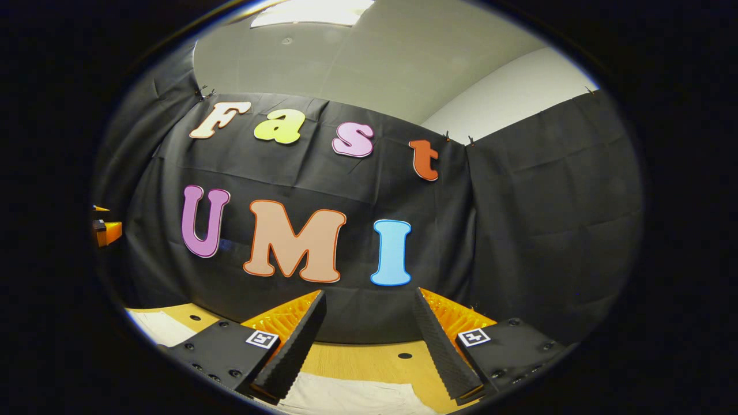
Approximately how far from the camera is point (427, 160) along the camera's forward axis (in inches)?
33.90

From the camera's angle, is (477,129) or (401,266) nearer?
(401,266)

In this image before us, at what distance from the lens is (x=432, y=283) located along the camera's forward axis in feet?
2.347

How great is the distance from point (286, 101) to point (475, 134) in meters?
1.327

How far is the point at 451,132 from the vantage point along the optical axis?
4.617 ft

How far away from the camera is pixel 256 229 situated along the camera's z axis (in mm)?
546

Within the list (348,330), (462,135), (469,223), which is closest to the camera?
(348,330)

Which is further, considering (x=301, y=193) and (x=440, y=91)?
(x=440, y=91)

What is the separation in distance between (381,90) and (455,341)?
208.4 centimetres

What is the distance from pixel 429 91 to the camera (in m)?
1.488

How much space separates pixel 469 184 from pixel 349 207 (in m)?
0.729

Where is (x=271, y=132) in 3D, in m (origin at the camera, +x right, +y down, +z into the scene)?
(-0.408, -0.375, 0.621)

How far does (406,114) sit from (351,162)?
163.7 centimetres

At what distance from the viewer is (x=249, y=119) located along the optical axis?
23.38 inches

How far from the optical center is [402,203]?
0.758 meters

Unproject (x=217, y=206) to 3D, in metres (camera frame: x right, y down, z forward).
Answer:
(-0.557, -0.022, 0.504)

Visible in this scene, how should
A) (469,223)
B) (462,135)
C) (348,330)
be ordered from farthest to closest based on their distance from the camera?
(462,135), (469,223), (348,330)

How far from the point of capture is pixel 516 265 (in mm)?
634

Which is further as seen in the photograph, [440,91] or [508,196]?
[440,91]

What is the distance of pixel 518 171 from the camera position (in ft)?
2.329

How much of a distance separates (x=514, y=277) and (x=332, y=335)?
2.811 ft

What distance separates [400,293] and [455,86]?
2139 mm

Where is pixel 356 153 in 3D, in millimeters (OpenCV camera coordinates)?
(-54, -278, 730)
